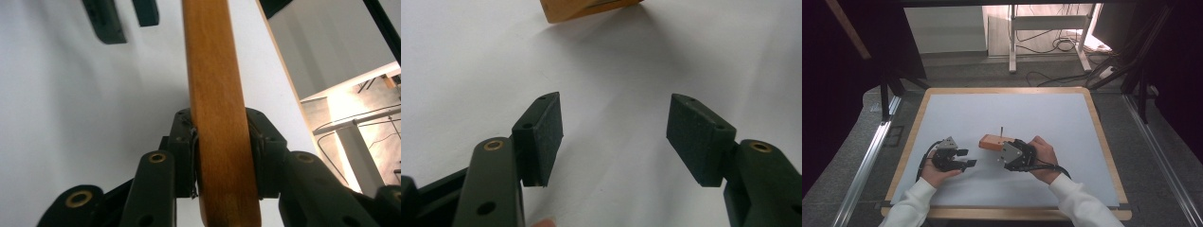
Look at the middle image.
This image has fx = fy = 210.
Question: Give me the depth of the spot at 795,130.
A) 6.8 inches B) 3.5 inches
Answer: A

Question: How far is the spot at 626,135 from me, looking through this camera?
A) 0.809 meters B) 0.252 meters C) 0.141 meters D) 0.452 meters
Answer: C

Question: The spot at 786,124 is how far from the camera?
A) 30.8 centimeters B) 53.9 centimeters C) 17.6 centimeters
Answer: C

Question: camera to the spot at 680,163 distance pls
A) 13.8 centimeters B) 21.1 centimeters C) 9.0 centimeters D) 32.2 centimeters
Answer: A

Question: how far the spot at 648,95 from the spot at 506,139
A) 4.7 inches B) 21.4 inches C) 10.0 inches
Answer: A

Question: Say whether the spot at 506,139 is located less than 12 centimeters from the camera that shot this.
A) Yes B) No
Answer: A

